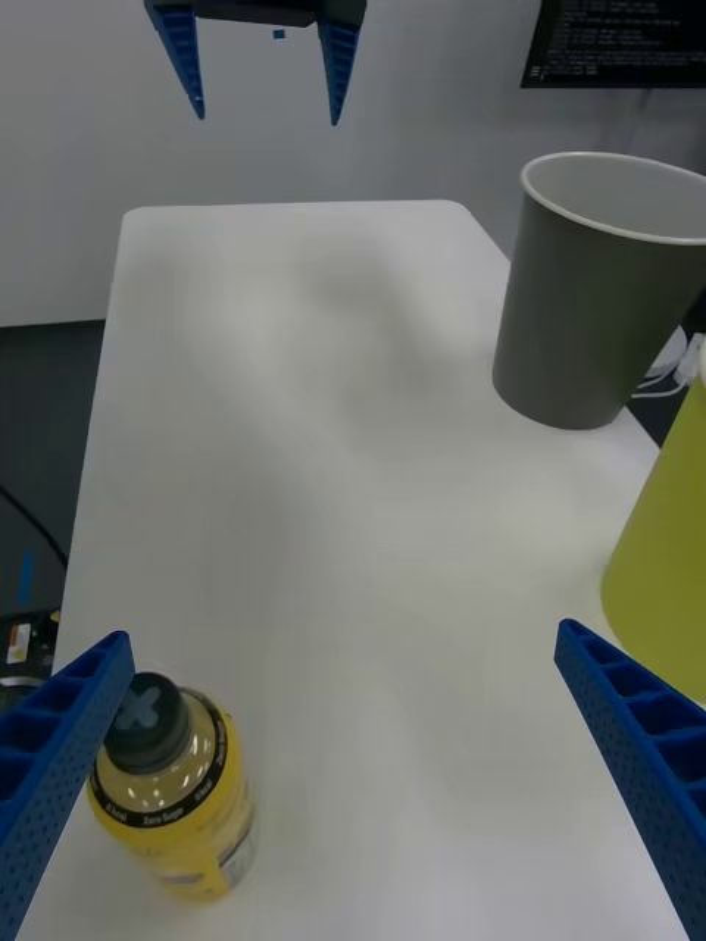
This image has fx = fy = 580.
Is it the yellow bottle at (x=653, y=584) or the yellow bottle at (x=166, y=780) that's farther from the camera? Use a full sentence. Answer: Checking the yellow bottle at (x=653, y=584) against the yellow bottle at (x=166, y=780), the farther from the camera turns out to be the yellow bottle at (x=653, y=584).
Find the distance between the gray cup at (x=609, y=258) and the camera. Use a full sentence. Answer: In this image, the depth of the gray cup at (x=609, y=258) is roughly 48cm.
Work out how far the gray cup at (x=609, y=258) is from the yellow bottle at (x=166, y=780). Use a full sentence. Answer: The direct distance between the gray cup at (x=609, y=258) and the yellow bottle at (x=166, y=780) works out to 49cm.
